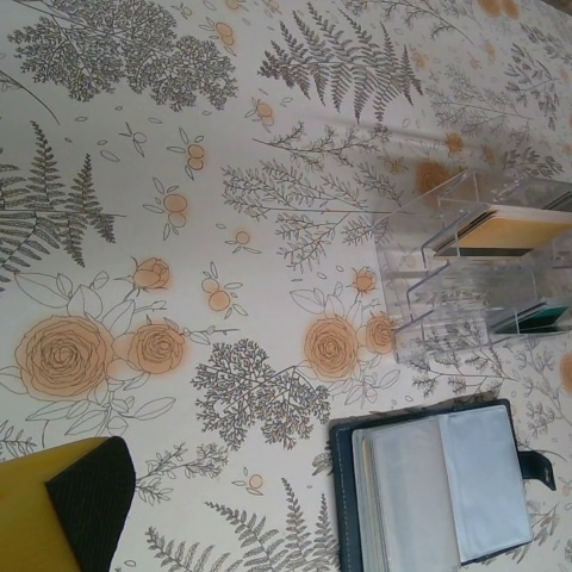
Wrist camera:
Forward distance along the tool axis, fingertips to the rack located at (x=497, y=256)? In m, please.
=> The rack located at (x=497, y=256) is 0.235 m ahead.
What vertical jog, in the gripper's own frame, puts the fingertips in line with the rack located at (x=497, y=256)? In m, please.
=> Go 0.052 m down.
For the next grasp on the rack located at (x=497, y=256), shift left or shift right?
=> Right, no doubt.
